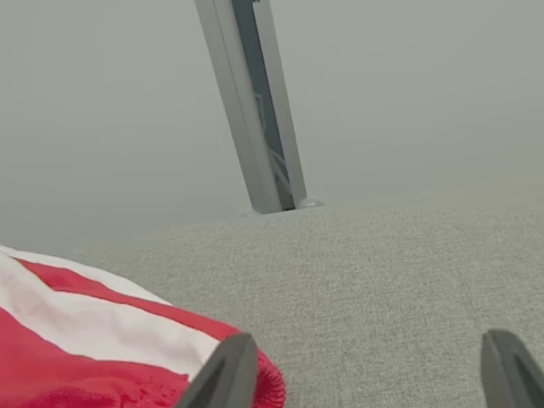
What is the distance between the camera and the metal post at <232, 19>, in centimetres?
approx. 64.3 cm
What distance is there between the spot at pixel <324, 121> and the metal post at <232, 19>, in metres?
approx. 0.144 m
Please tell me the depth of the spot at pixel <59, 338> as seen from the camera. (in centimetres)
approx. 25.7 cm
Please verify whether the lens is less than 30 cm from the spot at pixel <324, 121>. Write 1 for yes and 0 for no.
0
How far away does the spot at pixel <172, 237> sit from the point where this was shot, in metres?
approx. 0.399 m
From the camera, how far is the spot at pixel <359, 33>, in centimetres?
approx. 63.6 cm
